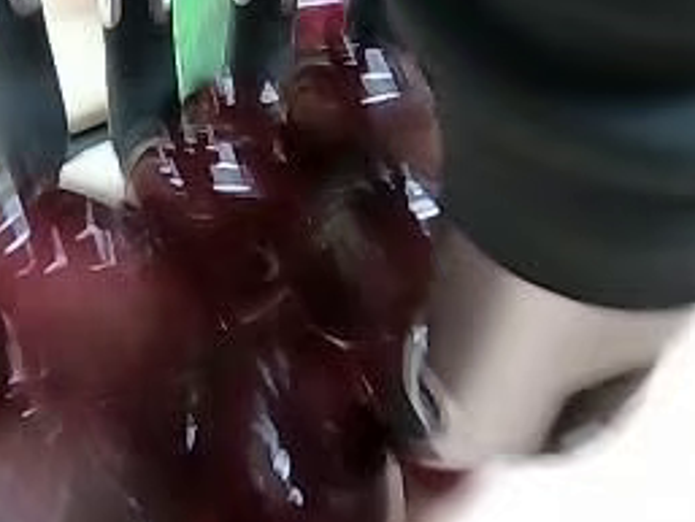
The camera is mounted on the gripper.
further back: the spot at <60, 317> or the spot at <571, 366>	The spot at <60, 317>.
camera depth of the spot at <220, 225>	137 millimetres.
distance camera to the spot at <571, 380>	100 millimetres.
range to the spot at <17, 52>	137 millimetres.
